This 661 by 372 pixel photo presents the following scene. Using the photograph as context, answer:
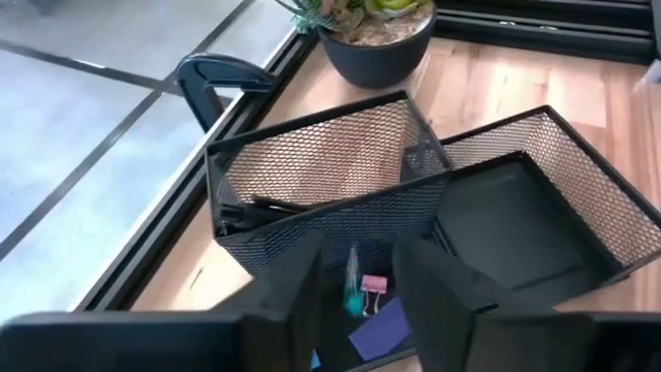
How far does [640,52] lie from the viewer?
28.1 cm

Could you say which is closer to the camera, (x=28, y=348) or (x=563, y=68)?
(x=28, y=348)

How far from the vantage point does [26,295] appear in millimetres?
1154

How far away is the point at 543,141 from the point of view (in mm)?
219

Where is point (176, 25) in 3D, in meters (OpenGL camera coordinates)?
(-0.975, 1.017, -2.062)

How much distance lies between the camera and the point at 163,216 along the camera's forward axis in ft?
0.80

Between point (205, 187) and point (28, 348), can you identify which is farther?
point (205, 187)

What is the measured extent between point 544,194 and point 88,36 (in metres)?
2.72

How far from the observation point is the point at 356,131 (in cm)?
17.3

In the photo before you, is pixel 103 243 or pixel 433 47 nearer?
pixel 433 47

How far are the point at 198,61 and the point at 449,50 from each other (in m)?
0.24

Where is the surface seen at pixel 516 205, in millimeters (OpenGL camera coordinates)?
(125, -11, -226)

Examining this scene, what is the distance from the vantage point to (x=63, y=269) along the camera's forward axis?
1.19 metres

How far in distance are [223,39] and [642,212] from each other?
2.09m

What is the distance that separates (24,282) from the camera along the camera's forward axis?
1.18 meters

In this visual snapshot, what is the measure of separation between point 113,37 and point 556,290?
2607 mm

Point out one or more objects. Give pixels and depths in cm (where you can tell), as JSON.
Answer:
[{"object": "pink binder clip", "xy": [373, 284], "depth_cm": 20.4}, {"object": "dark pen", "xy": [255, 211], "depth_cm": 13.9}, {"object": "organizer", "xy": [341, 196]}]

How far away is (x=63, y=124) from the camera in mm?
1651
